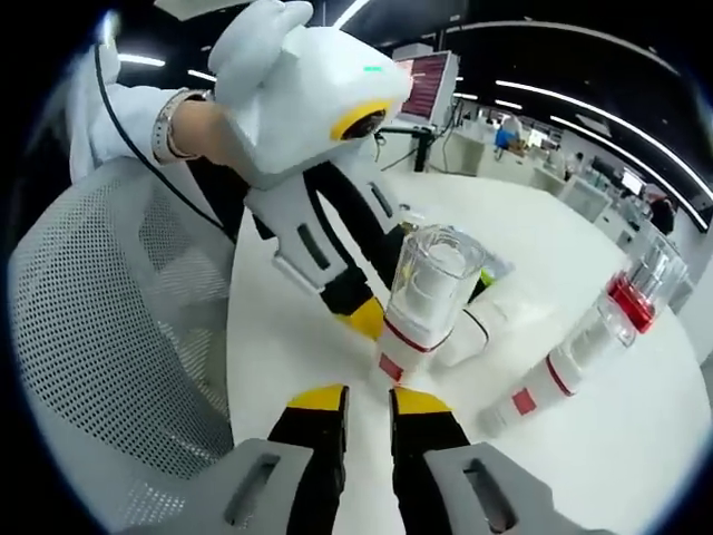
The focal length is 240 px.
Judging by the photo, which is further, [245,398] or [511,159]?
[511,159]

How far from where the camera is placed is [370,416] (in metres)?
0.143

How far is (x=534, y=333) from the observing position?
207mm

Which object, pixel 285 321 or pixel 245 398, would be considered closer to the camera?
pixel 245 398

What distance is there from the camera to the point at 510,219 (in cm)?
43.7

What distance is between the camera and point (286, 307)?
210mm

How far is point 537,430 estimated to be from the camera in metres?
0.128

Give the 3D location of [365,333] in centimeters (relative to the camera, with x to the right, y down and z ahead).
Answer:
(-0.2, 3.2, 13.7)

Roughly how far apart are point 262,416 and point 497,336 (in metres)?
0.190

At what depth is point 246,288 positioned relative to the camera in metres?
0.223

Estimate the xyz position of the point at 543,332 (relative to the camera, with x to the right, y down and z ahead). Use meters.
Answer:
(0.195, 0.060, 0.209)

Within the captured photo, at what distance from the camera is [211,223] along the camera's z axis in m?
0.240

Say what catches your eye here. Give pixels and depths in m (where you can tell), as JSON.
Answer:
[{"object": "watch", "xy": [167, 125]}, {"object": "white mesh chair", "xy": [111, 334]}, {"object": "monitor", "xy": [429, 84], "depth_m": 0.475}]

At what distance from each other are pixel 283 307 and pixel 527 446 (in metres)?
0.247

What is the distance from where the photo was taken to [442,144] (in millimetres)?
3140

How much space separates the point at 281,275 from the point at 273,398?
0.440 feet

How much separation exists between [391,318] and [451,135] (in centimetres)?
383.7

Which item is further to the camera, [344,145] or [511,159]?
[511,159]
